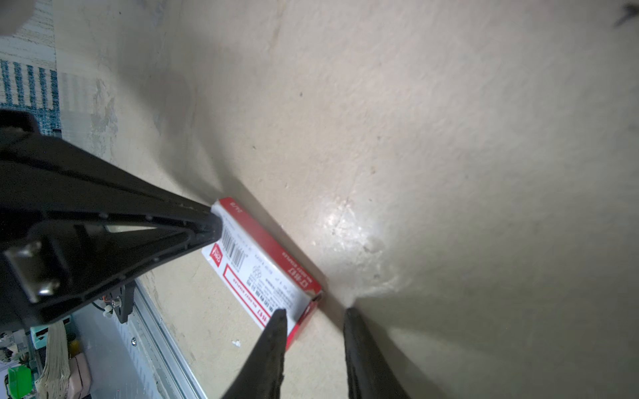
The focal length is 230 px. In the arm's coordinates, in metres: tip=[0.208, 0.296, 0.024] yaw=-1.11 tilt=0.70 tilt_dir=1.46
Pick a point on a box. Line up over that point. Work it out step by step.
Box: at (263, 269)
Where the gripper would land: (328, 310)
Gap right in the picture ≈ -0.030 m
Gap up in the picture ≈ 0.015 m
Picture right, in the arm's axes = (cos(yaw), sin(yaw)) = (cos(-1.11), sin(-1.11)) = (0.445, -0.896)
Picture up, in the arm's axes = (-sin(yaw), cos(yaw)) = (0.896, 0.445)
Move = gap right · picture right + gap up · picture up = -0.030 · (0.445, -0.896) + 0.015 · (0.896, 0.445) = (0.000, 0.034) m
Goal = tip + move = (0.208, 0.296) + (0.000, 0.034) = (0.208, 0.330) m
Length of the move = √(0.000² + 0.034²) = 0.034 m
Already lined up (within 0.02 m)? 0.034 ≥ 0.02, so no
